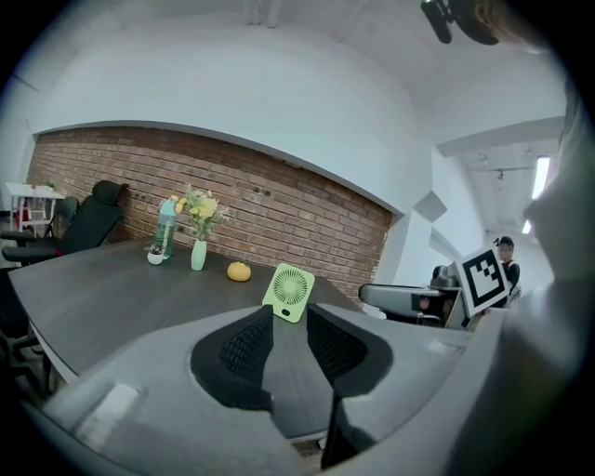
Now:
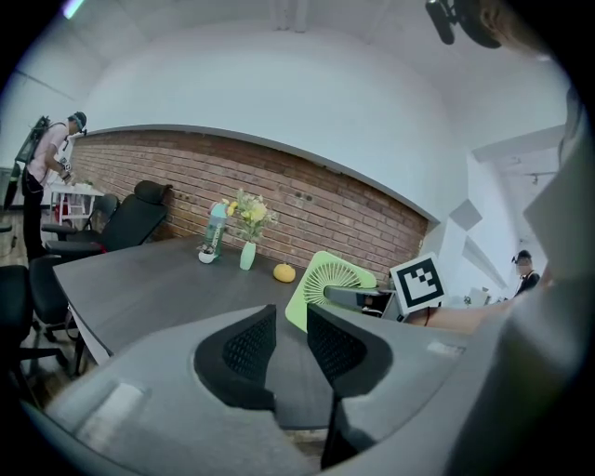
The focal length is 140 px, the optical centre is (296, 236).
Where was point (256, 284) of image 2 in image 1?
[208, 285]
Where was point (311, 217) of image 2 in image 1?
[271, 212]
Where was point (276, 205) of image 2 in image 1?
[233, 202]
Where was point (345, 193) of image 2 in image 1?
[305, 188]
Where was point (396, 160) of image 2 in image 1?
[357, 154]
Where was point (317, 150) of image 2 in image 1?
[274, 143]
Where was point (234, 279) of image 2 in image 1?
[186, 280]
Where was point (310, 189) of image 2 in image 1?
[269, 184]
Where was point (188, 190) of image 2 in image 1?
[144, 188]
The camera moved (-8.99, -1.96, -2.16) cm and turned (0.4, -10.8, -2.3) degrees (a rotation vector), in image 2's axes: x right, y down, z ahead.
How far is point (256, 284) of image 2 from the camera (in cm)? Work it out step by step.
Match in image 1: (208, 285)
Lens distortion: too large to triangulate
Depth by eye ≈ 51.5 cm
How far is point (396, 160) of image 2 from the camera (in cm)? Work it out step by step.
Match in image 1: (357, 154)
Lens distortion: too large to triangulate
Depth by eye ≈ 76.2 cm
